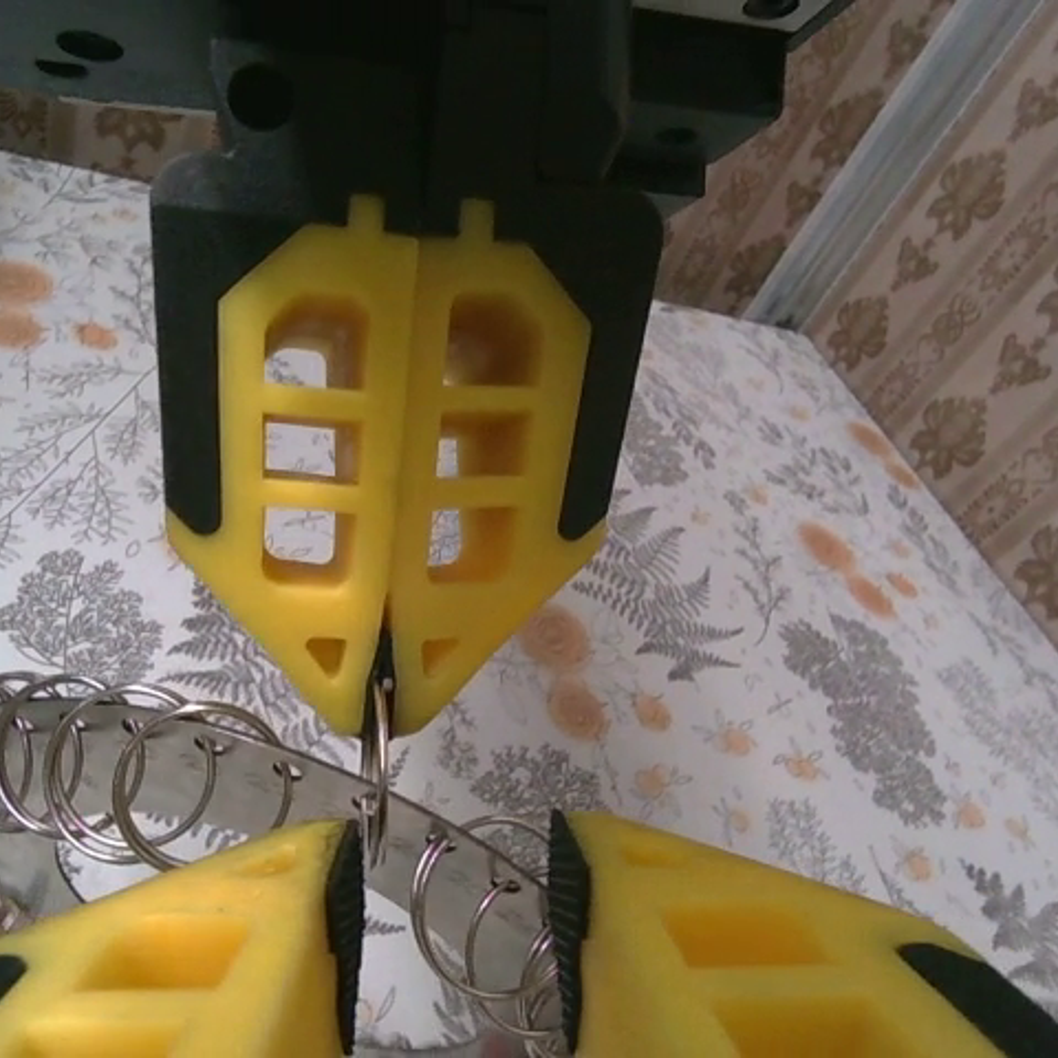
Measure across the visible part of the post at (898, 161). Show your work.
Physical size ≈ 5.7 cm
Edges: (864, 137), (918, 176)
Size in pixels = √((918 - 864)² + (176 - 137)²) = 67 px
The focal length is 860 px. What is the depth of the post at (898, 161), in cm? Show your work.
Distance from the camera = focal length × physical size / size in pixels = 860 × 5.7 / 67 = 73.2 cm
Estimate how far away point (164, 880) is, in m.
0.076
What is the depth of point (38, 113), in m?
0.589
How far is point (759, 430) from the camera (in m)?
0.619
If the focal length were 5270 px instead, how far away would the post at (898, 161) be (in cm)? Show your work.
Distance from the camera = focal length × physical size / size in pixels = 5270 × 5.7 / 67 = 448.3 cm
